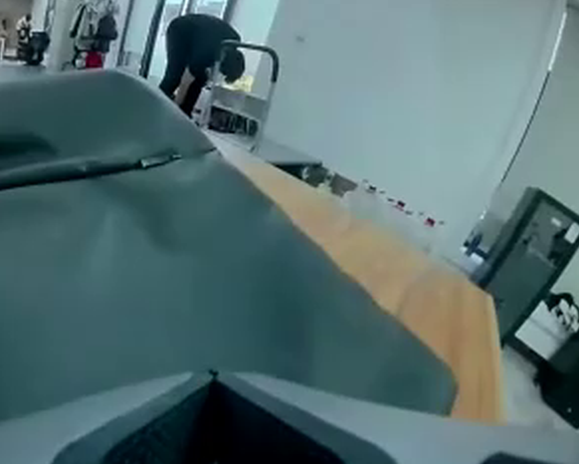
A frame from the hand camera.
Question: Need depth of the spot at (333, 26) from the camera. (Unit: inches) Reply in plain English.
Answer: The camera is separated from the spot at (333, 26) by 96.8 in.

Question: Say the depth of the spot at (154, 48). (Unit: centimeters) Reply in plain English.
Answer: From the viewpoint of this photo, the spot at (154, 48) is 397.6 cm away.

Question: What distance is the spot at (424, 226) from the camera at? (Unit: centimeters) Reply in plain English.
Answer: In camera coordinates, the spot at (424, 226) has a depth of 229.0 cm.

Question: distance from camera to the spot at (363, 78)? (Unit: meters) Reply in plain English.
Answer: The distance from the camera to the spot at (363, 78) is 2.467 m.

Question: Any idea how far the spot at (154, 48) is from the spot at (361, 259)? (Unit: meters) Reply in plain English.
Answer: As the crow flies, the spot at (154, 48) to the spot at (361, 259) is 5.106 m.

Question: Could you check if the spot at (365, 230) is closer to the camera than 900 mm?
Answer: yes

